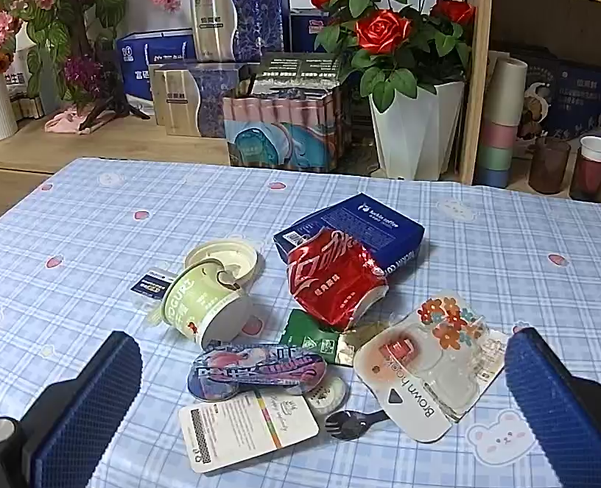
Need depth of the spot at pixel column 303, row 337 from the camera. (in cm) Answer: ~45.2 cm.
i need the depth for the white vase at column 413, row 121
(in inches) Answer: ~27.9 in.
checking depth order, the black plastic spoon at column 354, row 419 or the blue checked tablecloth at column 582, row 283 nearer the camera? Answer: The black plastic spoon.
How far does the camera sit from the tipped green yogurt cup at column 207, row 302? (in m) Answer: ~0.418 m.
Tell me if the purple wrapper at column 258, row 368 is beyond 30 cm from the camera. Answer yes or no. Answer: Yes.
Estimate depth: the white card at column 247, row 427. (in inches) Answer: ~14.2 in.
